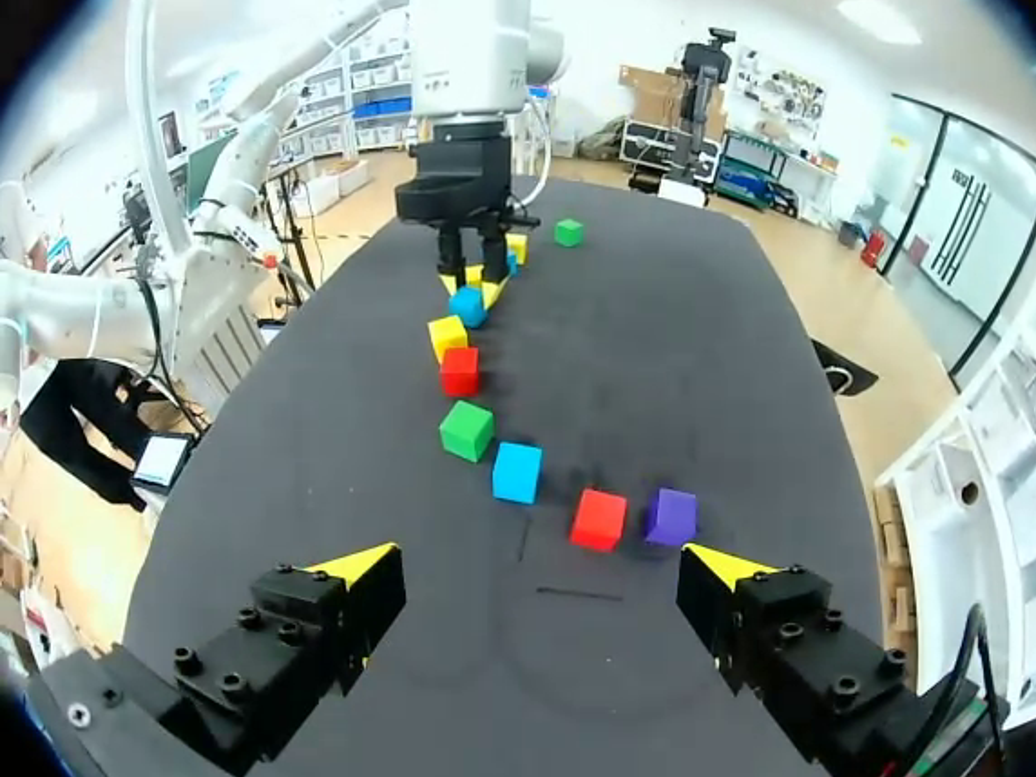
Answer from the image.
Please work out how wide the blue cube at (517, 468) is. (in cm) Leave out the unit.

2.9

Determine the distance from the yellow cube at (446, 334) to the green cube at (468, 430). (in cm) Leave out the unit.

11.3

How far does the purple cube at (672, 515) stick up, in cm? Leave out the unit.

2.9

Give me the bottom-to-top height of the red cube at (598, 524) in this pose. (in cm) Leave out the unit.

2.9

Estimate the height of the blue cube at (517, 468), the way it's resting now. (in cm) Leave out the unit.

3.0

